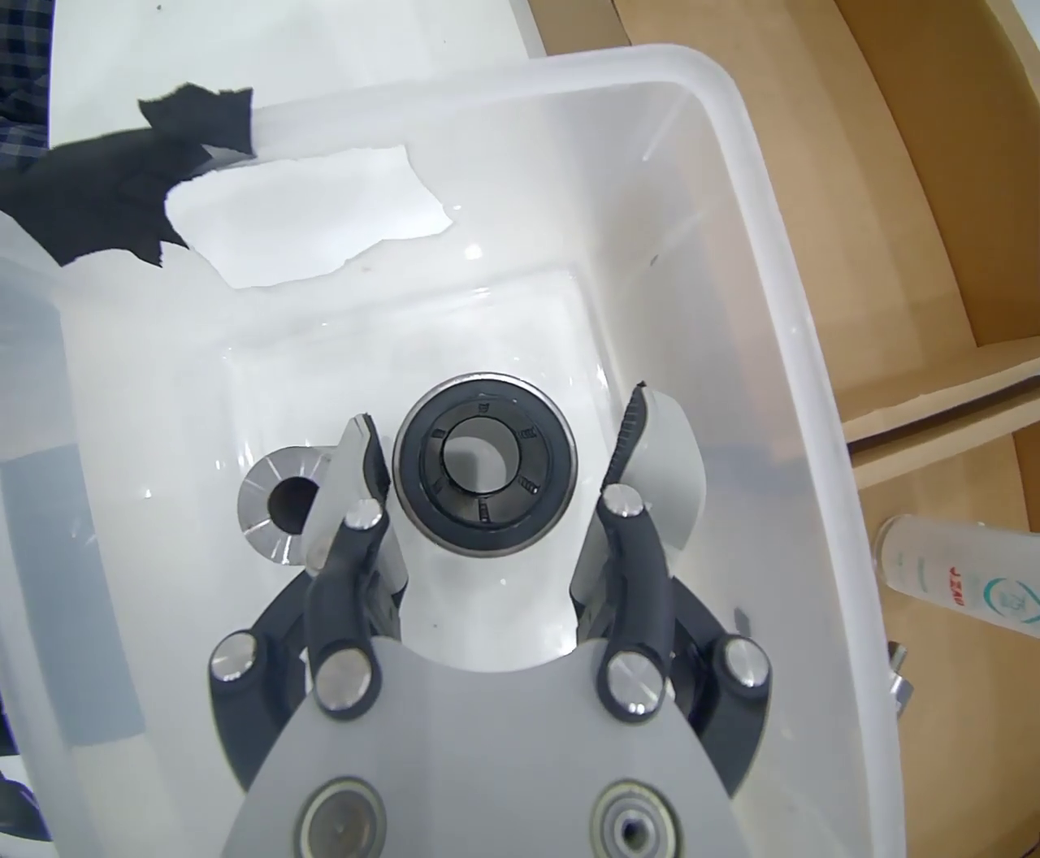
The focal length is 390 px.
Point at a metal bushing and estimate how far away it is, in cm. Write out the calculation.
Pixel: (279, 487)
Opposite edges: (264, 556), (292, 447)
Size in the image = sqrt((292 - 264)^2 + (556 - 447)^2) = 113 px
Physical size: about 3.5 cm
Depth = focal length * physical size / size in the image = 390 * 3.5 / 113 = 12.1 cm
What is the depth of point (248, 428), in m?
0.170
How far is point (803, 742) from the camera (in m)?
0.107
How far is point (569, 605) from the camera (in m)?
0.172
